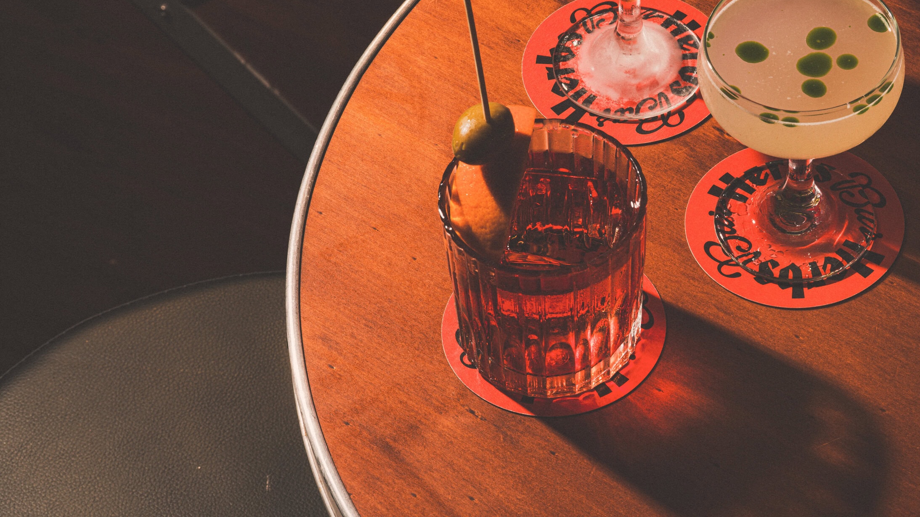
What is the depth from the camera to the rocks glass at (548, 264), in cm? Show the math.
Opposite edges: (543, 118), (541, 397)
Physical span across the view: about 11.5 cm
Span in the image = sqrt((543 - 541)^2 + (397 - 118)^2) = 279 px
Focal length: about 3580 px
Distance = focal length * physical span / span in the image = 3580 * 11.5 / 279 = 147.6 cm
